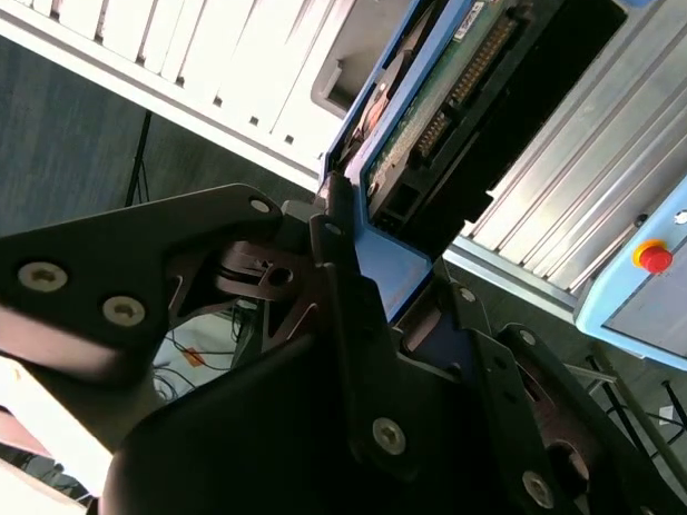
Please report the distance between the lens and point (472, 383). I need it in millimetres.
Roughly 91 mm.
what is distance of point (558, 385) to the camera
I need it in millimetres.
Close to 108 mm.
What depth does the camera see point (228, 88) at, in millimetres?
It's about 435 mm away.
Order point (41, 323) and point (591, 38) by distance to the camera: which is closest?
Point (41, 323).
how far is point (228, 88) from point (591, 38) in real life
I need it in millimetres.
About 389 mm.
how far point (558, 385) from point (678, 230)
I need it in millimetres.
Straight line: 481 mm.
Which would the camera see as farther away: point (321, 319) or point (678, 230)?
Point (678, 230) is further away.
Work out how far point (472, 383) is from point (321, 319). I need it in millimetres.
I'd say 34 mm.
